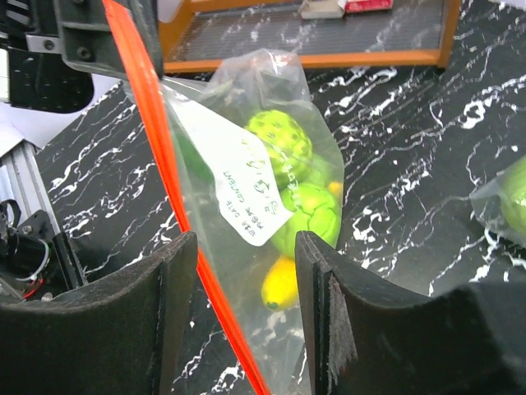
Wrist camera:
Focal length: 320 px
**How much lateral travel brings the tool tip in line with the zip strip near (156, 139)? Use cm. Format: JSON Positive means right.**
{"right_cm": -4.4}

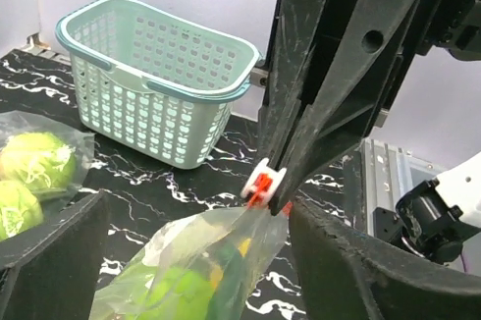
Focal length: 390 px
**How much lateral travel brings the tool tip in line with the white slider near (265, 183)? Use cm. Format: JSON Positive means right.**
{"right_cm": 2.8}

